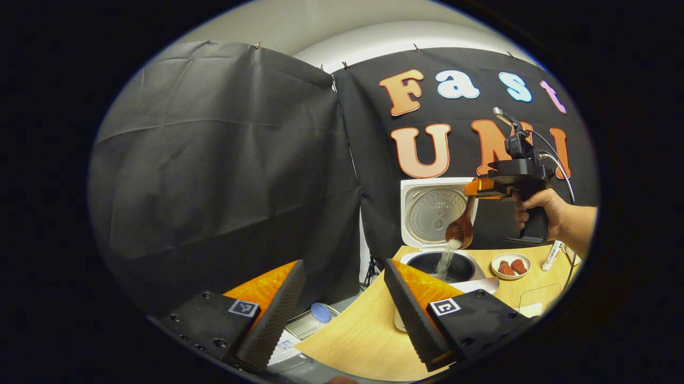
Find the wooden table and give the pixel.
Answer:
[352, 336]

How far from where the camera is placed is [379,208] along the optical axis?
1.04m

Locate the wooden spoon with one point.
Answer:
(460, 226)

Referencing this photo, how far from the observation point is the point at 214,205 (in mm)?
428

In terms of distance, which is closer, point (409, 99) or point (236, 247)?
point (236, 247)

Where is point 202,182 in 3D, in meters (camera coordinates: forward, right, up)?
(0.397, -0.427, 0.041)

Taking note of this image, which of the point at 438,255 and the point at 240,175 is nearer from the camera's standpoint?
the point at 438,255

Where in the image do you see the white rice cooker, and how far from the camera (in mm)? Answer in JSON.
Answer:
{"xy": [426, 250], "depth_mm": 477}

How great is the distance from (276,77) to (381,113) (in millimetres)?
642

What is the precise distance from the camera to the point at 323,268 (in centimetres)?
84.7

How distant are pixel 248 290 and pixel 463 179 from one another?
1.667ft

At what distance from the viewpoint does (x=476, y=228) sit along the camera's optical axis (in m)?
0.64

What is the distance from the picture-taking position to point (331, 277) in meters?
0.93

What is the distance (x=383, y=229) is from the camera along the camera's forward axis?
3.467 ft

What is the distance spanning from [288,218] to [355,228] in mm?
534

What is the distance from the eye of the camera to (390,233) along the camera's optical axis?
1.04 metres

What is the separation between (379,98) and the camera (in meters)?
0.88

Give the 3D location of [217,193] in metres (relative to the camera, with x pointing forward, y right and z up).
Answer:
(0.441, -0.394, 0.002)

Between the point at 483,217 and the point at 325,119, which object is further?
the point at 325,119

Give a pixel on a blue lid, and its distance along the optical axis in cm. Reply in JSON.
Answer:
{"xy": [320, 314], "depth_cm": 81.0}

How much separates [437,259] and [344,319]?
352mm
